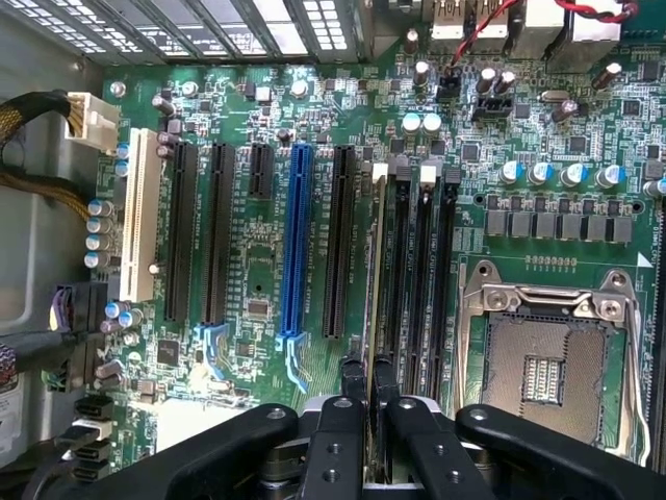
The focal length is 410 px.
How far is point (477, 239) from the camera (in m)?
0.19
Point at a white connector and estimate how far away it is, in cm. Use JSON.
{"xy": [100, 115], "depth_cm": 20.1}
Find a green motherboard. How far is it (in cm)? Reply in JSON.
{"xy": [489, 280], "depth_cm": 18.6}
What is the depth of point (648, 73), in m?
0.18
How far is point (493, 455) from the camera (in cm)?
9.7
